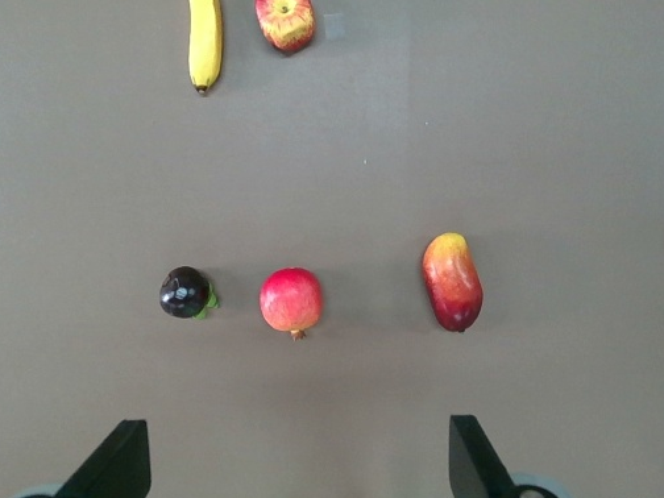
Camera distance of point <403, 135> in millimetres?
roughly 628mm

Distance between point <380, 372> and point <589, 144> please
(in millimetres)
roughly 392mm

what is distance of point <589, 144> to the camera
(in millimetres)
roughly 626mm

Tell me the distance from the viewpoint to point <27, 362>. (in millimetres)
roughly 679mm

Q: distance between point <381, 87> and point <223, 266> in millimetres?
roughly 299mm

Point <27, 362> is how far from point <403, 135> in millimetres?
roughly 577mm

